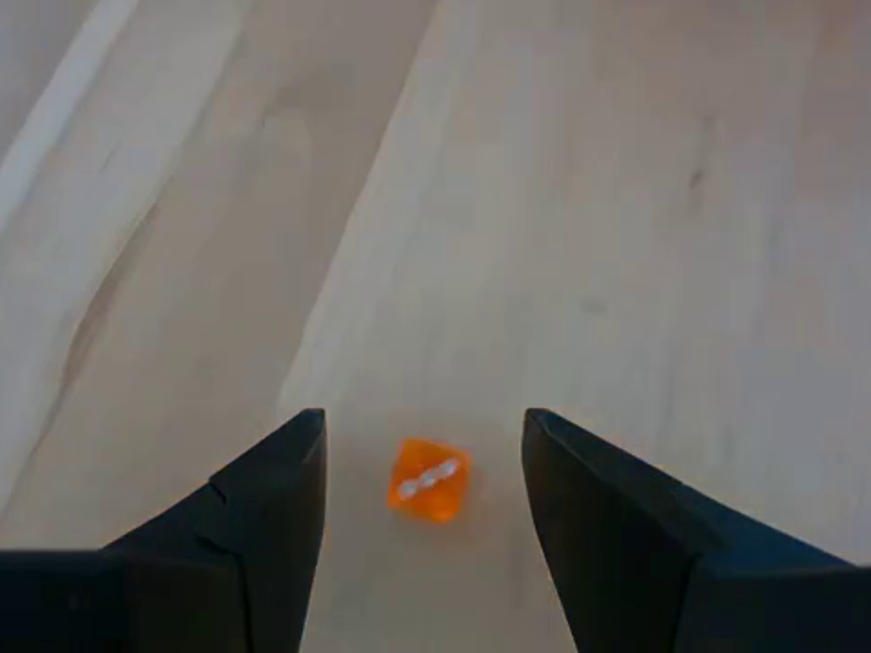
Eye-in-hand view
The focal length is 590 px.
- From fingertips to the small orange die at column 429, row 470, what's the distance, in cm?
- 1.2 centimetres.
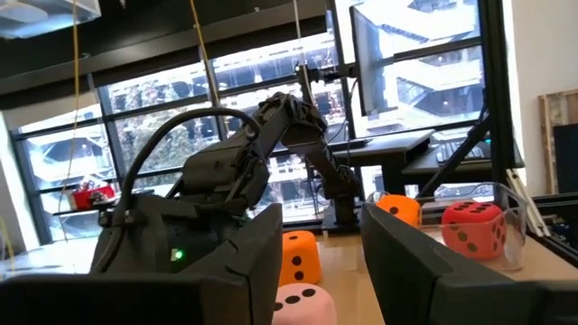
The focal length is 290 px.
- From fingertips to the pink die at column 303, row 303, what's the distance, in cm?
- 26.4 centimetres.
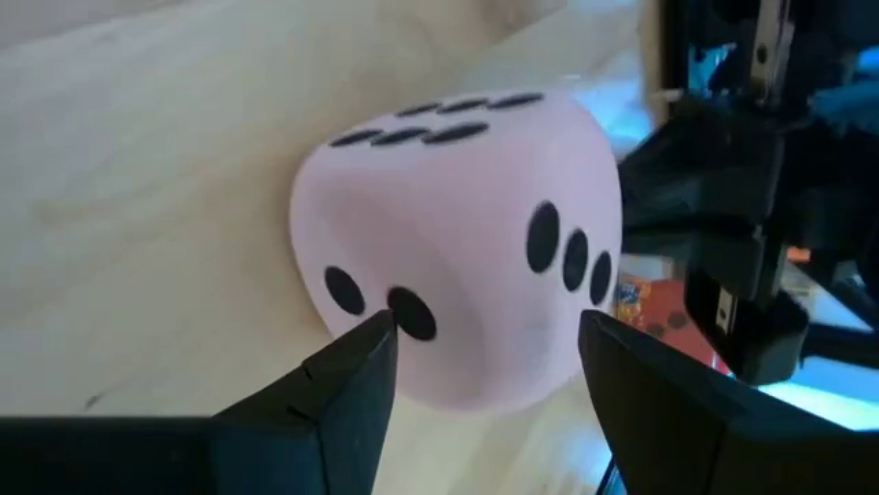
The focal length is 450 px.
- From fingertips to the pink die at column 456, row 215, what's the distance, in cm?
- 3.1 centimetres.
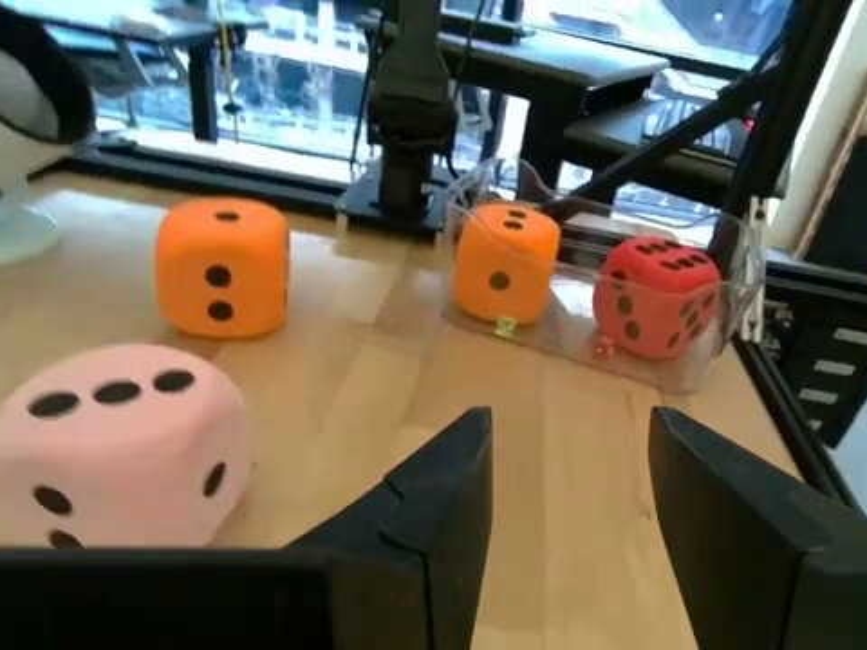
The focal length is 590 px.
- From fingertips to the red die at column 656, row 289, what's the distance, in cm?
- 38.4 centimetres.
